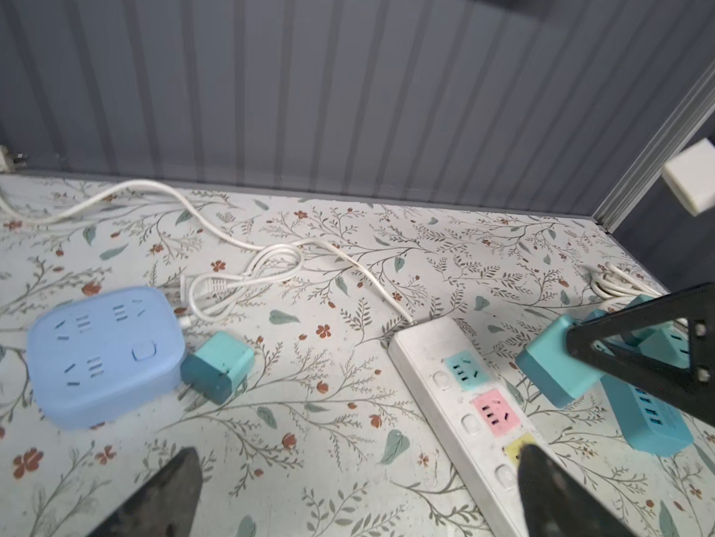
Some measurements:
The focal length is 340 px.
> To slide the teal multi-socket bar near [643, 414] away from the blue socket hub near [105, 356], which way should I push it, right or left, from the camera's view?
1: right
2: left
1
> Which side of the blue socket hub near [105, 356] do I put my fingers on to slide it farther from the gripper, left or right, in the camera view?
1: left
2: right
2
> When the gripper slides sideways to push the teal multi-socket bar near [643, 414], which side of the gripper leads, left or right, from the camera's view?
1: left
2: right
2
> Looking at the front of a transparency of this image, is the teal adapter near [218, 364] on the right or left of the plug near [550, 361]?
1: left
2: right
1
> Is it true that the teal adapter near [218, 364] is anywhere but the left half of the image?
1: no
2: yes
1
